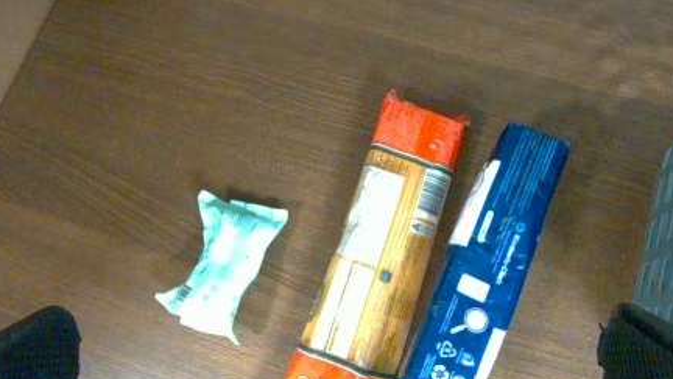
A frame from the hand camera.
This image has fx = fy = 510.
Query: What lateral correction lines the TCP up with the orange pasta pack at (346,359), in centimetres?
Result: Left: 1.0 cm
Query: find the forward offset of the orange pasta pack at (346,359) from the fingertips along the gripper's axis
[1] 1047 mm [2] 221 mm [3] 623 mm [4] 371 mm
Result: [2]
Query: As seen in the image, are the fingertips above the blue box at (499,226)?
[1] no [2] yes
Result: [1]
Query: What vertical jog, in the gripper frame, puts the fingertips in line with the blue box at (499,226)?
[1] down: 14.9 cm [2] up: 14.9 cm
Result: [1]
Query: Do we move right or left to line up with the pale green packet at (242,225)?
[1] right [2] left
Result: [2]
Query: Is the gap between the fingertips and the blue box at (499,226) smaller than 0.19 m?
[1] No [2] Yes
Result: [1]
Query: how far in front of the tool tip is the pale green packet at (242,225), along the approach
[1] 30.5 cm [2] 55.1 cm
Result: [1]
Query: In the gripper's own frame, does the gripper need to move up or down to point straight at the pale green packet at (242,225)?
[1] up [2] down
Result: [2]
